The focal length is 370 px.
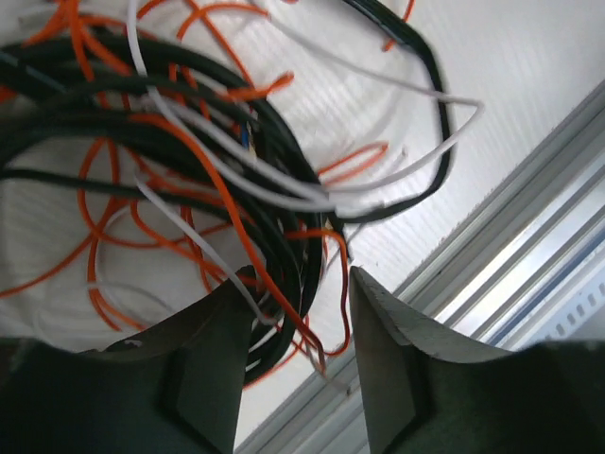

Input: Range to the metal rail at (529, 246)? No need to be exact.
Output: 9 inches
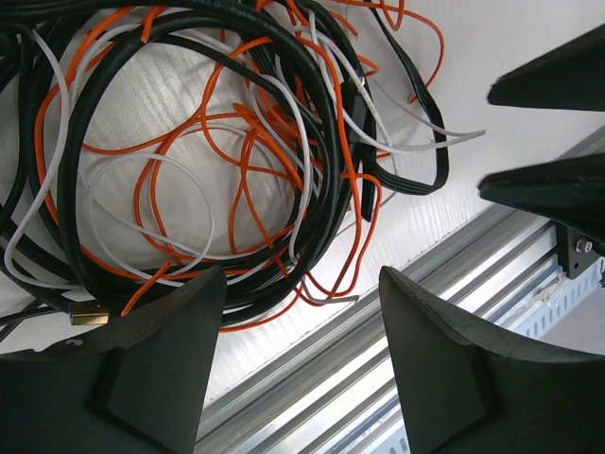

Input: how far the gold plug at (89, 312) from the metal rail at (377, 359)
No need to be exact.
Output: 7 inches
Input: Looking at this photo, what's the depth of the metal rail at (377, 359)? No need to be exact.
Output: 10 inches
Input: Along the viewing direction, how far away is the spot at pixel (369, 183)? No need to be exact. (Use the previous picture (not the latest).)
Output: 6 inches
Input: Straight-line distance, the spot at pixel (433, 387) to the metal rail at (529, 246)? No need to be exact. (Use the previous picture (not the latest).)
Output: 8 inches
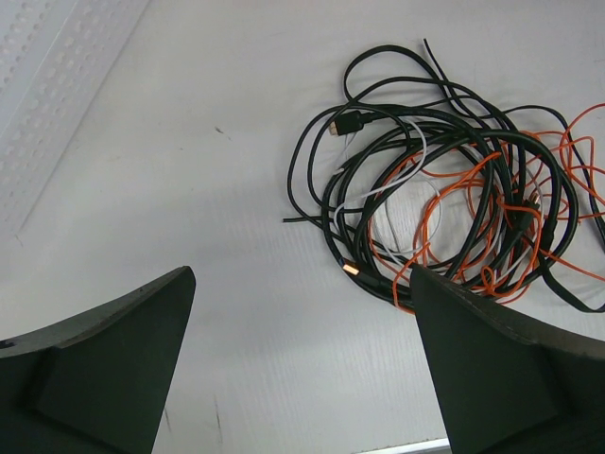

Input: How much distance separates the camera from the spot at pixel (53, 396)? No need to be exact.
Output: 3 inches
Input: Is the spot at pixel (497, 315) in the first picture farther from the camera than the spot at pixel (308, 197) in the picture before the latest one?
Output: yes
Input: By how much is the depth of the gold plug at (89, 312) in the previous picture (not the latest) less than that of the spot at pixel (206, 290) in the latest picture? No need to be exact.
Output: 6 inches
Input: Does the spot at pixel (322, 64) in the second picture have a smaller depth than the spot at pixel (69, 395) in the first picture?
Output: no
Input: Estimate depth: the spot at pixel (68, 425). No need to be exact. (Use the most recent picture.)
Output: 3 inches
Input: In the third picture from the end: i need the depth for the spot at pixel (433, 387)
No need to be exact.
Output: 2 inches
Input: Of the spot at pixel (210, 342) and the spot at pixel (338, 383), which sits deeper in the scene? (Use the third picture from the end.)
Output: the spot at pixel (338, 383)
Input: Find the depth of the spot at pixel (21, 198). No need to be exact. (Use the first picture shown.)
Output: 5 inches
